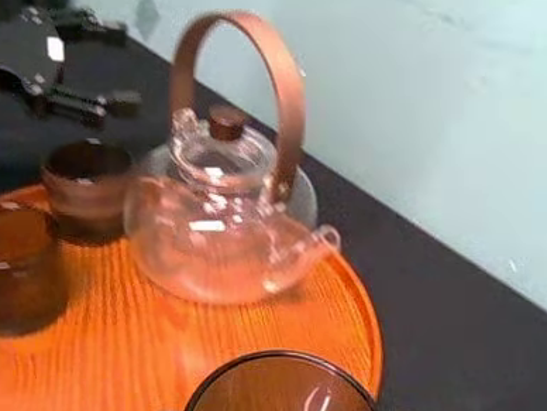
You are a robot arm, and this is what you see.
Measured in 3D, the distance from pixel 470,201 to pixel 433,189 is 4 cm.
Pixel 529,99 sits 43 cm from the camera.
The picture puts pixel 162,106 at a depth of 69 cm.
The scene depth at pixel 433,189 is 52 cm.
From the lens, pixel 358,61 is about 56 cm away.
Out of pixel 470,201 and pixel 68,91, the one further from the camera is pixel 470,201.
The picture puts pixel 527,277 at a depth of 46 cm.
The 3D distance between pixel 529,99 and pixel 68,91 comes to 34 cm.
